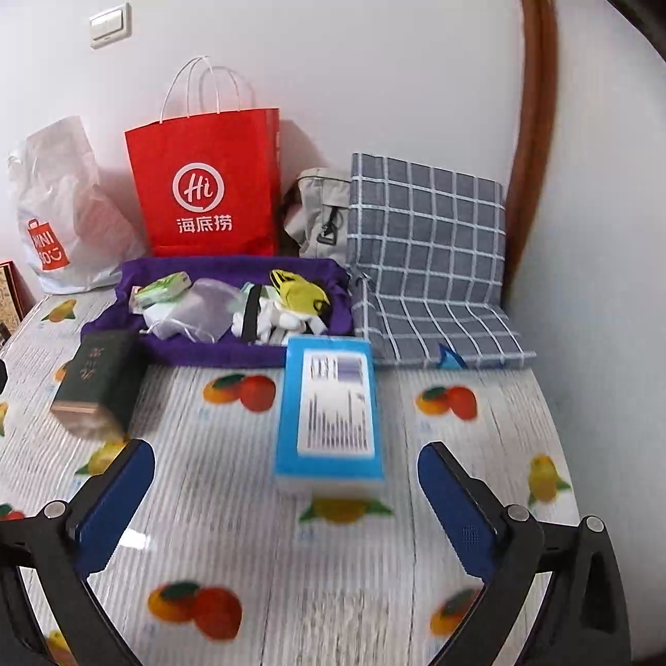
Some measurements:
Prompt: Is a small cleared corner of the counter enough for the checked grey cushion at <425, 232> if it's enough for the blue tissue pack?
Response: No.

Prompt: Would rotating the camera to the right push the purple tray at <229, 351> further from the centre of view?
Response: Yes.

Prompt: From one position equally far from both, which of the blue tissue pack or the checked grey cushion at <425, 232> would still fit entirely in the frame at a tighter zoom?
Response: The blue tissue pack.

